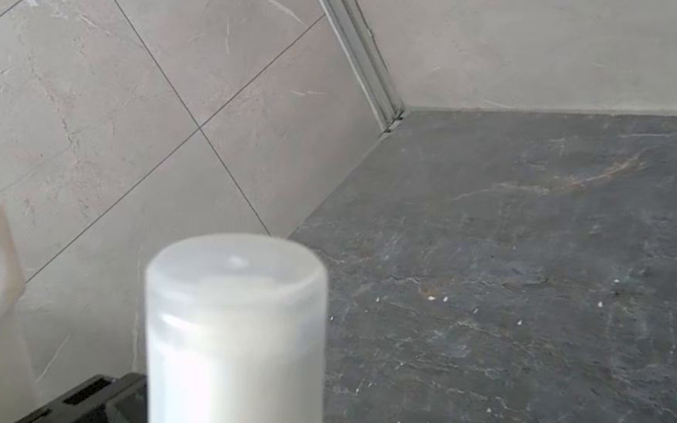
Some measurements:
Depth estimate for the spot at (635, 324), please.
A. 12.0 cm B. 42.1 cm C. 6.4 cm D. 22.5 cm
-> B. 42.1 cm
How far from the camera would you say the spot at (323, 4) is?
A. 80.7 cm B. 124.2 cm C. 52.4 cm
-> A. 80.7 cm
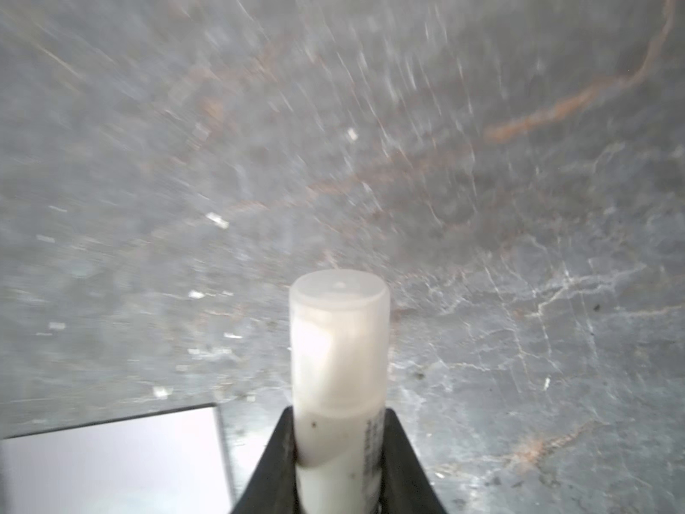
Depth estimate for the spot at (391, 247), please.
A. 37.6 cm B. 4.0 cm C. 8.4 cm D. 17.8 cm
-> D. 17.8 cm
How far from the camera would you say the spot at (483, 37) is?
A. 25.6 cm B. 39.2 cm C. 60.0 cm D. 16.7 cm
-> D. 16.7 cm
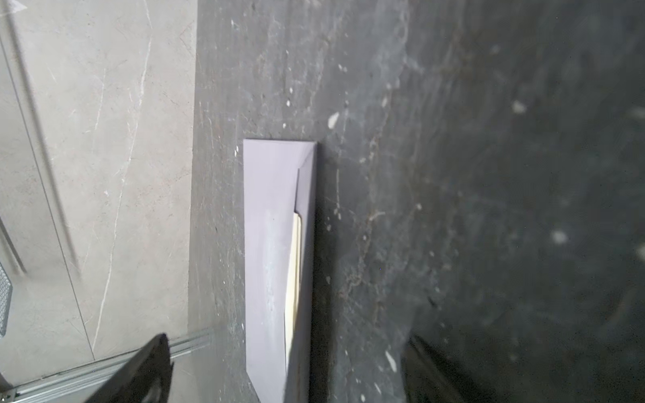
Depth estimate for the spot at (144, 60), please.
A. 56.8 cm B. 36.0 cm
-> B. 36.0 cm
How far from the camera would you say the spot at (541, 281) is?
A. 5.2 cm B. 7.5 cm
-> B. 7.5 cm
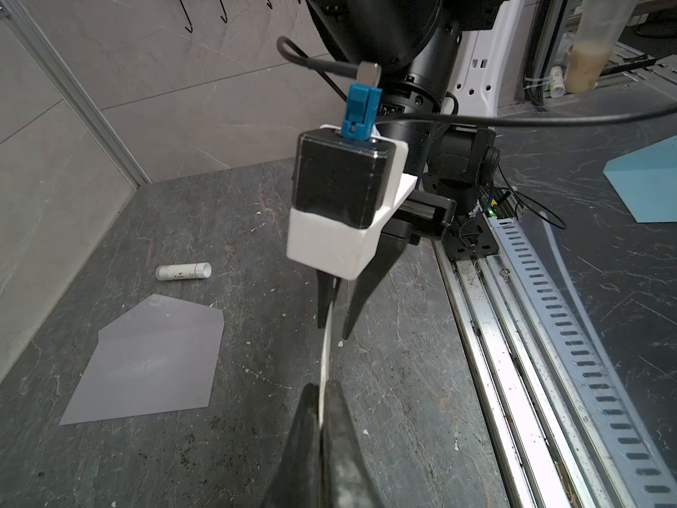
Depth estimate for the spot at (609, 409), please.
A. 30.2 cm B. 60.2 cm
-> A. 30.2 cm
How far from the camera would you say the spot at (339, 441) is?
A. 16.5 cm B. 7.5 cm
-> B. 7.5 cm
